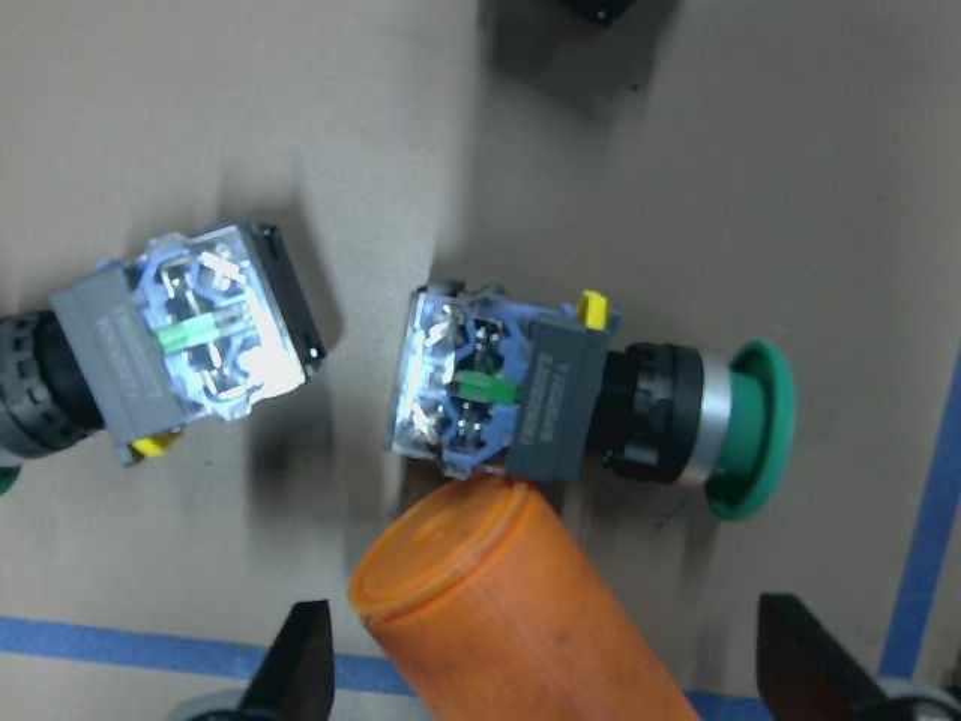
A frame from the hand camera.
Q: left or right: which way does the orange cylinder go to reach the green cap located at column 759, row 439?
A: right
Q: in the picture, is the green cap located at column 759, row 439 down or up relative to the orange cylinder?
A: up
